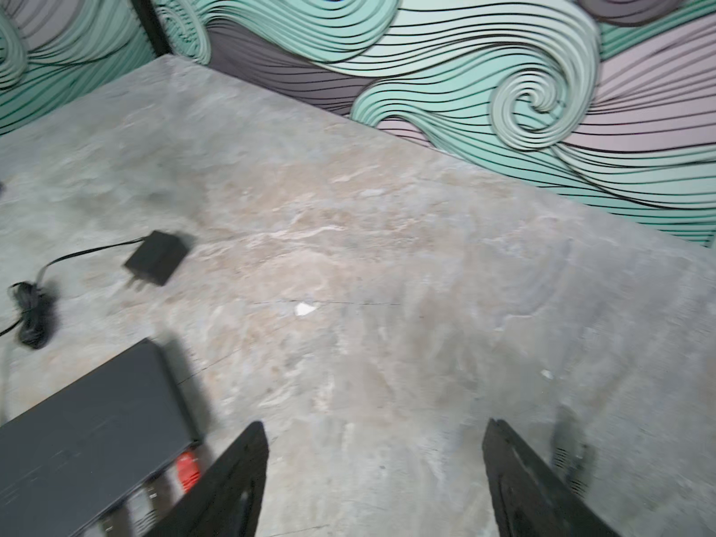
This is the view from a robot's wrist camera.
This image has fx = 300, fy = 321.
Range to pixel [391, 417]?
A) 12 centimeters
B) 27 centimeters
B
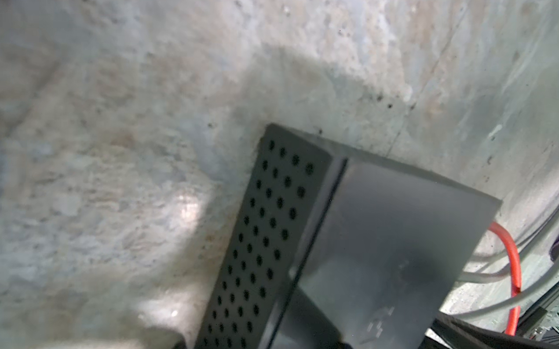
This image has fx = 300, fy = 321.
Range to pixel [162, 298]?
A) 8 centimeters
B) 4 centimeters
A
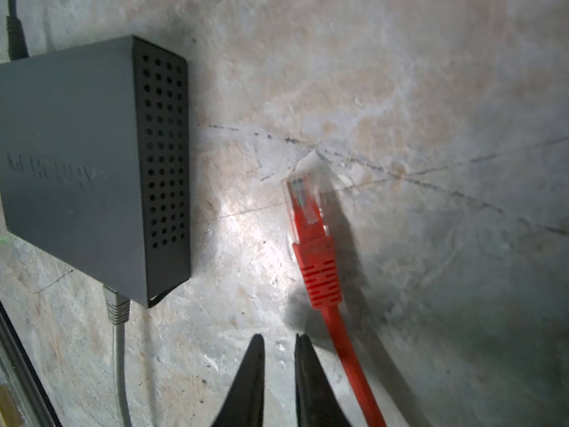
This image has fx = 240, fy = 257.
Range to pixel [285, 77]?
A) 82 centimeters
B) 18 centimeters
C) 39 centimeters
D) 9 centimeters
D
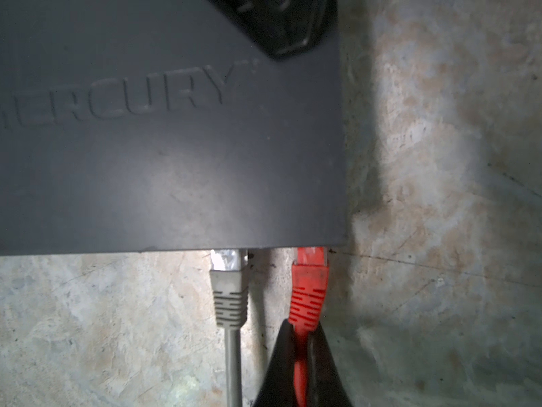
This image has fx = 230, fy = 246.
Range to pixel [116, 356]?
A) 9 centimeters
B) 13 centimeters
B
